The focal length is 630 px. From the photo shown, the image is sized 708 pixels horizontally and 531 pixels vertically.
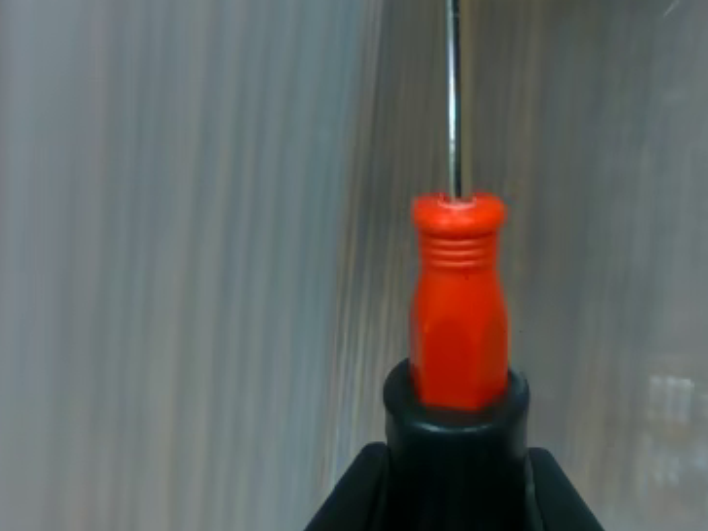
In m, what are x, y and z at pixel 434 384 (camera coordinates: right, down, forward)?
(0.010, 0.015, 0.079)

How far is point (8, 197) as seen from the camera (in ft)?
0.48

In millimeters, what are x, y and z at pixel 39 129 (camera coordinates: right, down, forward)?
(-65, -29, 143)

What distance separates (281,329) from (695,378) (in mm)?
91

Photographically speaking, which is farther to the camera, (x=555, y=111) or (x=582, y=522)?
(x=555, y=111)

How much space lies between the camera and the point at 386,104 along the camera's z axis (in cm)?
13.2

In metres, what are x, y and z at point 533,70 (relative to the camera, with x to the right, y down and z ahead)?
(0.038, -0.041, 0.127)

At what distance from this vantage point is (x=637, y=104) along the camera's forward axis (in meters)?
0.12

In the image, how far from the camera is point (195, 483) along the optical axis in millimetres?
147

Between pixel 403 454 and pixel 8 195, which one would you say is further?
pixel 8 195

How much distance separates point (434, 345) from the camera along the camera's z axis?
3.06 inches

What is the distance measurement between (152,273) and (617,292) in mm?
100

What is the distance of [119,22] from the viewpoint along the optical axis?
138 mm

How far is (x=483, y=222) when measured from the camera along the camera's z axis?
7.4cm

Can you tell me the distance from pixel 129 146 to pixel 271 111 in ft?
0.10

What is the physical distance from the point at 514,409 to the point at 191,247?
8.7 cm

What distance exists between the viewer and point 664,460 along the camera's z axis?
131 millimetres

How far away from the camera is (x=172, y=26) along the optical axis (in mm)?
137

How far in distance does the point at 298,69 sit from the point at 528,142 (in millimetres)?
50

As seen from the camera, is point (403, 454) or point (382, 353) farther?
point (382, 353)

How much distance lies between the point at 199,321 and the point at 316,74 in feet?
0.19
